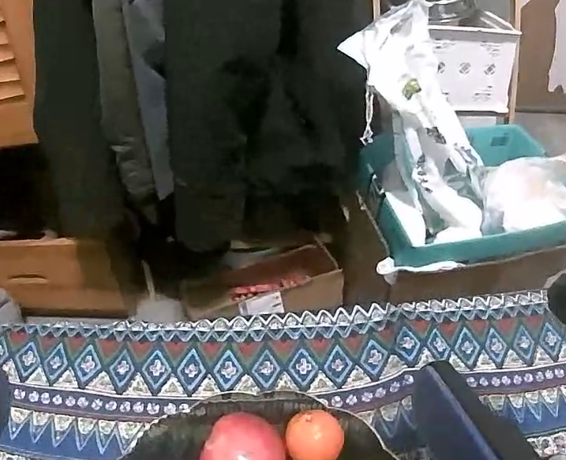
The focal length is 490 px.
Question: Tell me the distance from the viewpoint to the patterned tablecloth located at (291,346).
Answer: 47.2 centimeters

Question: What is the distance between the camera and the cloth stand cardboard boxes located at (268,287)?
Answer: 86.4 centimeters

Question: Is the teal crate located at (489,245) more distant from the camera than 100 centimeters? True or false?
Answer: false

Question: Give me the depth of the spot at (467,11).
Answer: 86.3 centimeters

Question: Tell me the distance from the viewpoint to the spot at (170,394).
Answer: 44.0 centimeters

Question: Can you estimate how far the teal crate located at (489,245) is from the patterned tablecloth located at (291,346)?
Answer: 33.6 centimeters

